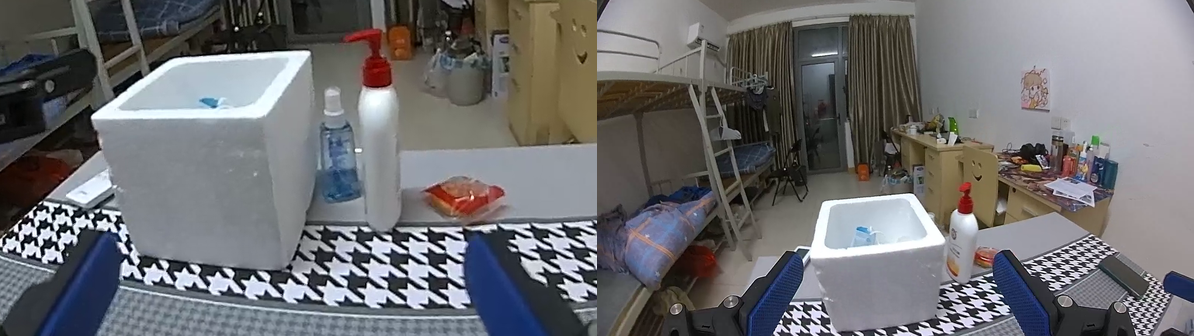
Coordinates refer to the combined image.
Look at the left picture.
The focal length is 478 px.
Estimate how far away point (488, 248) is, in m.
0.106
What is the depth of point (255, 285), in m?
0.413
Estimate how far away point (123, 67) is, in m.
2.273
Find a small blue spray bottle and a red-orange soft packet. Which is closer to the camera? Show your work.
Small blue spray bottle: pixel (338, 154), depth ≈ 51.2 cm
Red-orange soft packet: pixel (465, 196), depth ≈ 46.0 cm
Depths: 46.0 < 51.2
Closer to the camera: red-orange soft packet
